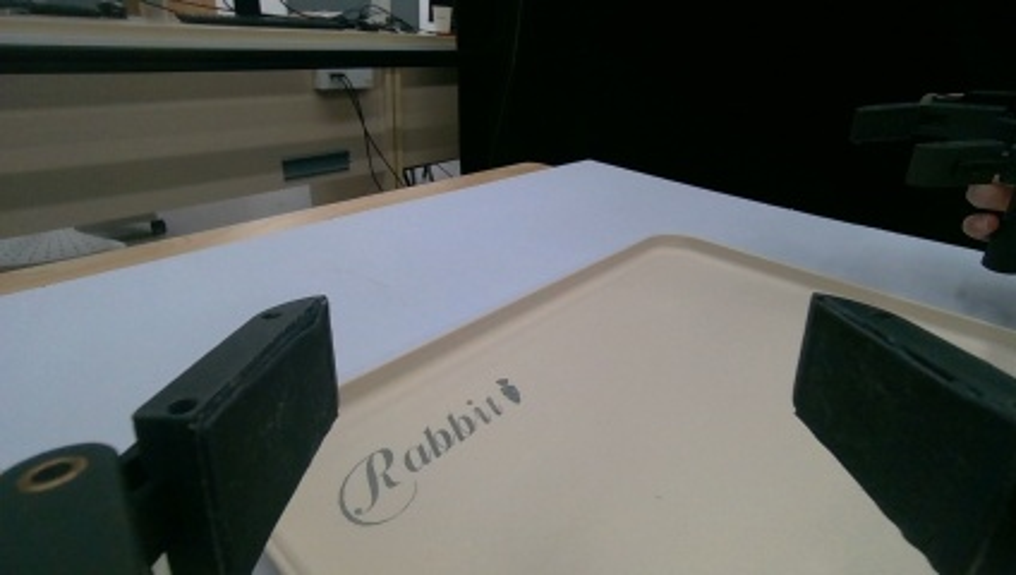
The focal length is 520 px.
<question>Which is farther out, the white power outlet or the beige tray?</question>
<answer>The white power outlet.</answer>
